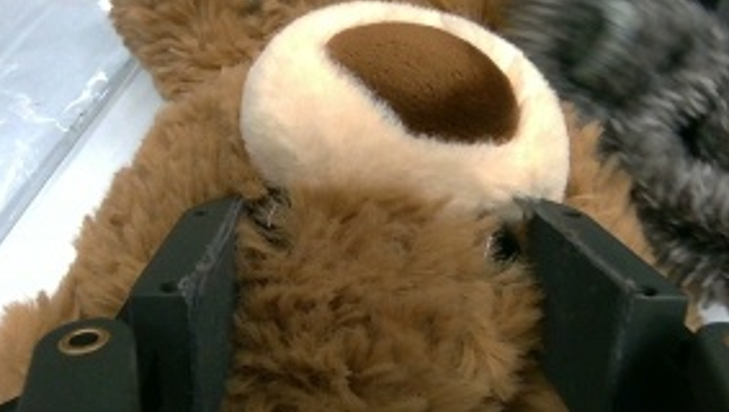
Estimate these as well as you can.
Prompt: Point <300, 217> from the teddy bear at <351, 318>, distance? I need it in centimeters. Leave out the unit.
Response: 1.8

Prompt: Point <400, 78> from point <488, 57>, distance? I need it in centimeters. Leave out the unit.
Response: 1.8

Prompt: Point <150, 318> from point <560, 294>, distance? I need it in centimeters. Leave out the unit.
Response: 5.9

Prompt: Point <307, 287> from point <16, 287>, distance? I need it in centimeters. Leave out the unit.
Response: 15.2

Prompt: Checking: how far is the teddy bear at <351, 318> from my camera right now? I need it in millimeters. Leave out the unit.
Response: 86

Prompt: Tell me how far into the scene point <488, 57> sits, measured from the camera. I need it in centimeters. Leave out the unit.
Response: 10.2

